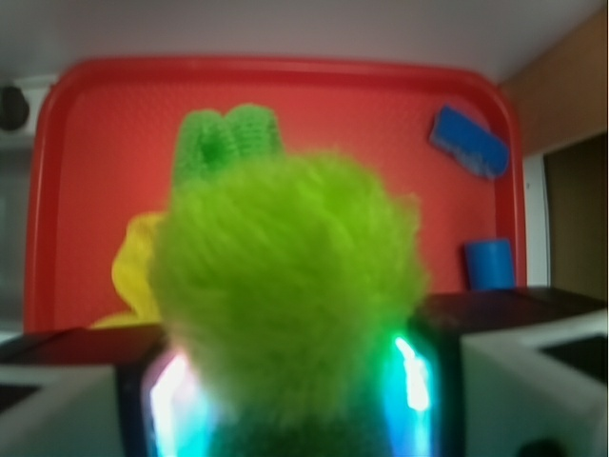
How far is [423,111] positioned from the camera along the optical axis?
275 millimetres

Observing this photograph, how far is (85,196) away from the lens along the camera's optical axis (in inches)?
10.08

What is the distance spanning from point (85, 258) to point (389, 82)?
0.984 ft

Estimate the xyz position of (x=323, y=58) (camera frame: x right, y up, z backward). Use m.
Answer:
(0.029, 0.148, -0.261)

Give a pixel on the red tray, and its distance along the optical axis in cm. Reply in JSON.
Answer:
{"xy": [95, 142], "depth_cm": 25.9}

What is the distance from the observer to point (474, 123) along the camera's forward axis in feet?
0.858

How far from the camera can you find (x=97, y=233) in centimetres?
25.4

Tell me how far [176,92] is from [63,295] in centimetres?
19.6

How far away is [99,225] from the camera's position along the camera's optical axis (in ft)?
0.836

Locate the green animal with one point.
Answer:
(284,286)

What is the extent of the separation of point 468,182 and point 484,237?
0.051 meters

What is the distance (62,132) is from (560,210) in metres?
0.446

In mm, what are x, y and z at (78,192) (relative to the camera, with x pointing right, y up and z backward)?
(-178, 34, -256)

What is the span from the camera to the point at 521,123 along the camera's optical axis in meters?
0.259

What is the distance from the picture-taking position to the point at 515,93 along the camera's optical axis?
262 millimetres

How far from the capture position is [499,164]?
0.853ft
